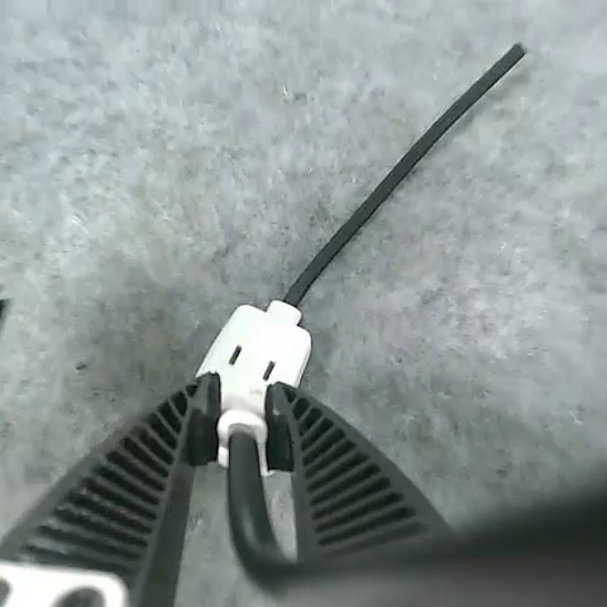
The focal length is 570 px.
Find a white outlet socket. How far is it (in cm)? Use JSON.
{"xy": [259, 343], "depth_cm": 17.9}
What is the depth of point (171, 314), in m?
0.210
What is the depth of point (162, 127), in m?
0.237
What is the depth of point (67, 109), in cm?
24.5
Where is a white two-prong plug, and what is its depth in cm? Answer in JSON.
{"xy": [244, 436], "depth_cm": 11.8}
